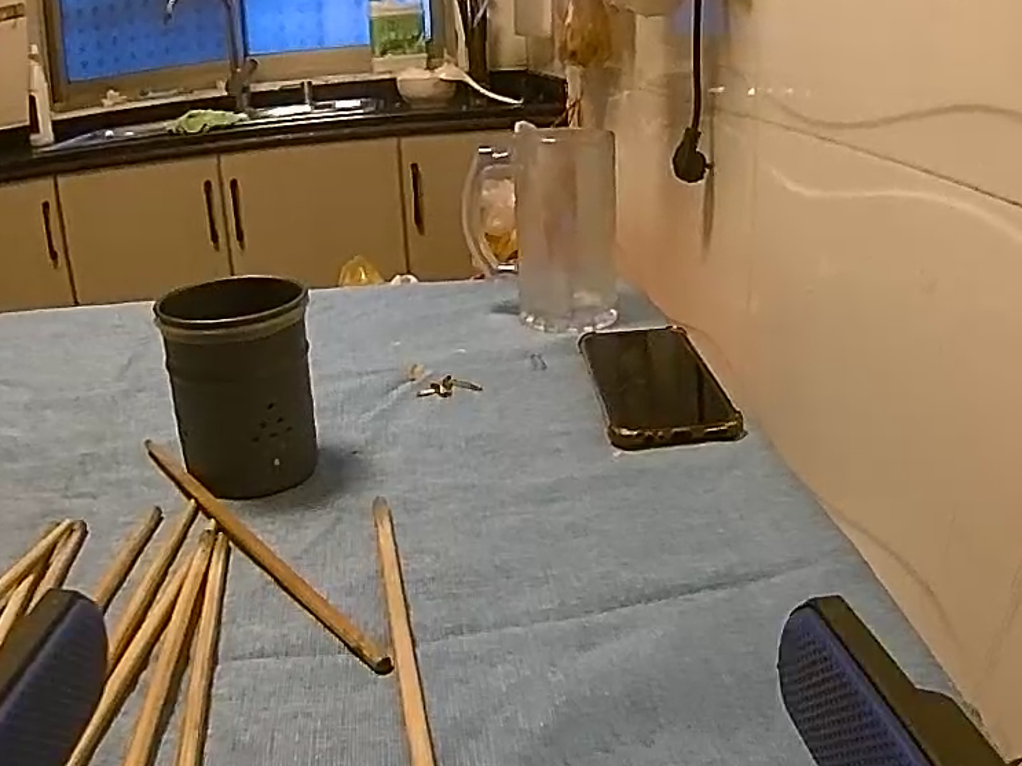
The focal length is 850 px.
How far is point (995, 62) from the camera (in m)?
0.36
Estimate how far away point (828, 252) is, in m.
0.59
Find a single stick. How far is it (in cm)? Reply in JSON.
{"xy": [414, 703], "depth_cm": 27.9}
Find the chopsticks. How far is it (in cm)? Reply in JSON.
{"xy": [162, 691], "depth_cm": 29.0}
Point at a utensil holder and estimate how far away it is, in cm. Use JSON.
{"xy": [244, 387], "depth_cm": 41.2}
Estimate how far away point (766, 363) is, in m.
0.73
